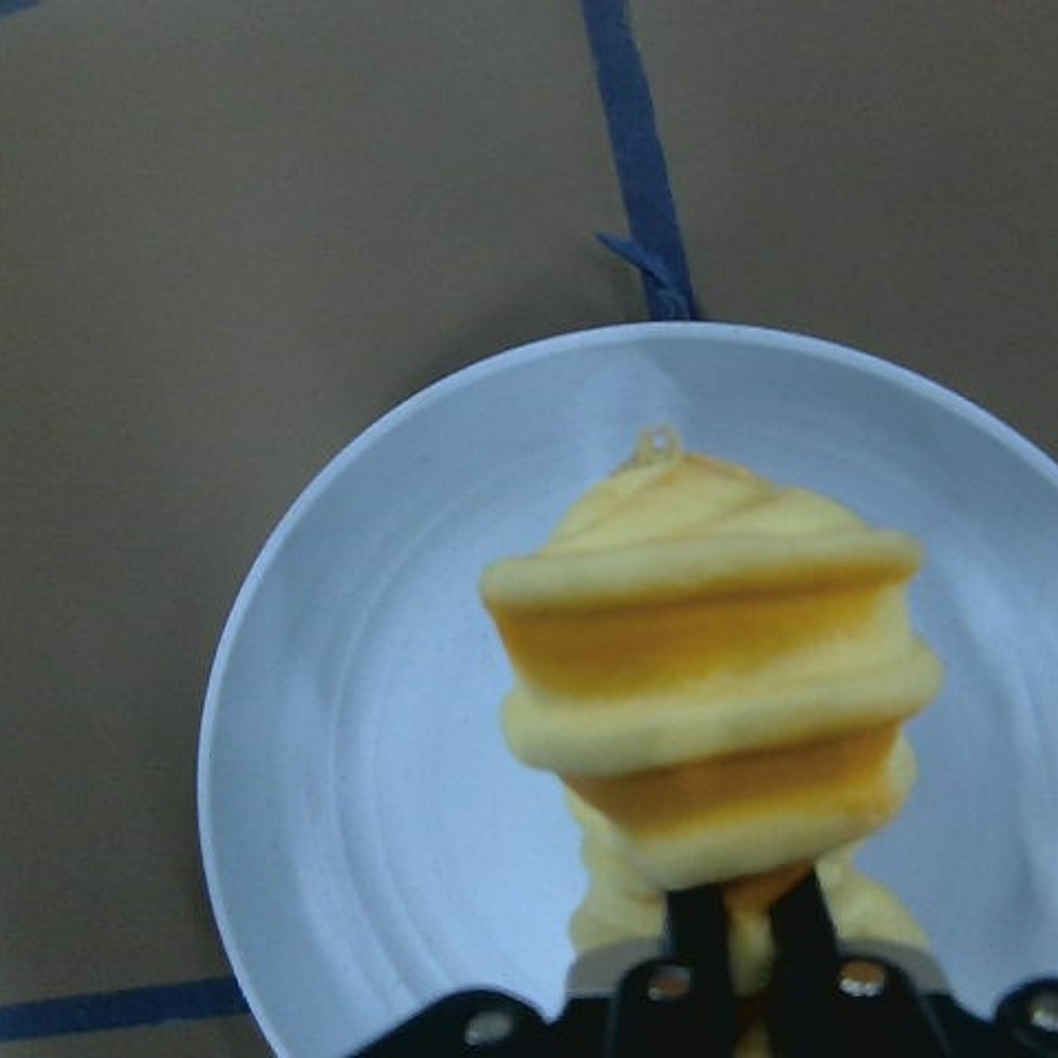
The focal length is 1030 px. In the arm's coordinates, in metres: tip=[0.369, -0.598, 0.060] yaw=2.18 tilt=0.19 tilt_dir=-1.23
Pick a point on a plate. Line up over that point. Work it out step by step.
Plate: pixel (393, 865)
Spot straight below the gripper: (766, 779)
Offset right in the picture ≈ -0.085 m
Offset up in the picture ≈ -0.022 m
Picture right, in the arm's axes = (cos(yaw), sin(yaw)) = (cos(2.18), sin(2.18)) = (-0.572, 0.820)
Picture up, in the arm's axes = (-sin(yaw), cos(yaw)) = (-0.820, -0.572)
Move = offset right × picture right + offset up × picture up = -0.085 × (-0.572, 0.820) + (-0.022) × (-0.820, -0.572) = (0.067, -0.057) m
New position = tip + move = (0.369, -0.598) + (0.067, -0.057) = (0.436, -0.655) m
Length of the move = √(0.067² + (-0.057)²) = 0.088 m
Lined up to begin with (within 0.02 m)? 0.088 ≥ 0.02, so no
